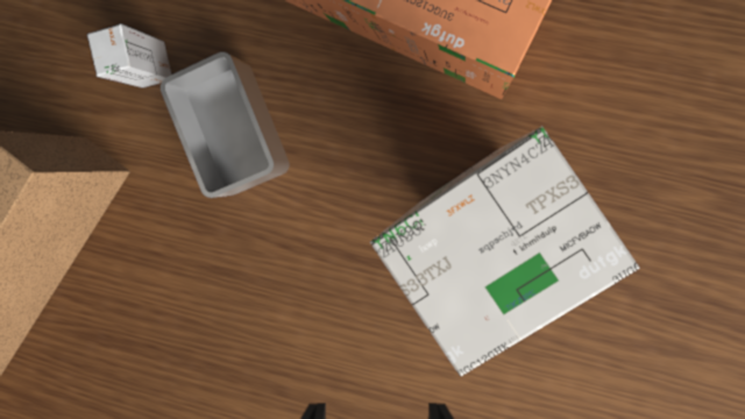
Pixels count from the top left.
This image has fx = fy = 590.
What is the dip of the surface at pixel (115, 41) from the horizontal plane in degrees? 1 degree
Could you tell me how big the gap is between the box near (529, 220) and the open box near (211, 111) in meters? 0.09 m
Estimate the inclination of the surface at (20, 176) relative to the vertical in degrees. 90 degrees
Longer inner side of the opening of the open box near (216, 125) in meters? 0.07 m
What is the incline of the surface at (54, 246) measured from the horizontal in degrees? 90 degrees
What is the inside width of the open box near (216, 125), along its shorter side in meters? 0.04 m
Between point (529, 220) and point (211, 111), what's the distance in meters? 0.27 m
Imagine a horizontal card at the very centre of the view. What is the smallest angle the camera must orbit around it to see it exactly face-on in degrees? 10 degrees
